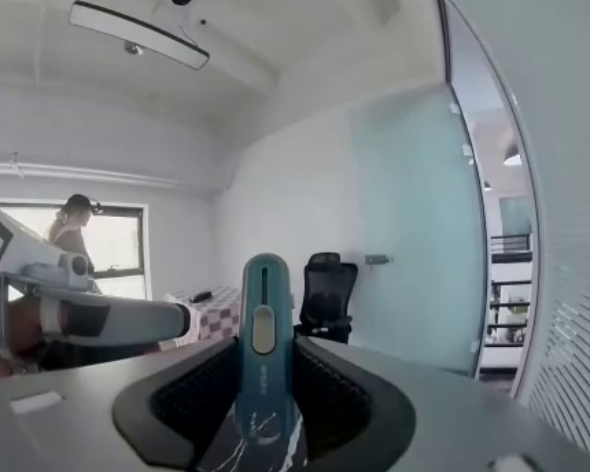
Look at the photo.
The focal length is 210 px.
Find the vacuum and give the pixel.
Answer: This image doesn't seem to have a vacuum in it.
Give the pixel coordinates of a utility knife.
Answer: (265, 301)
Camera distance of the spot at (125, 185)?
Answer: Somewhere near 2.24 m.
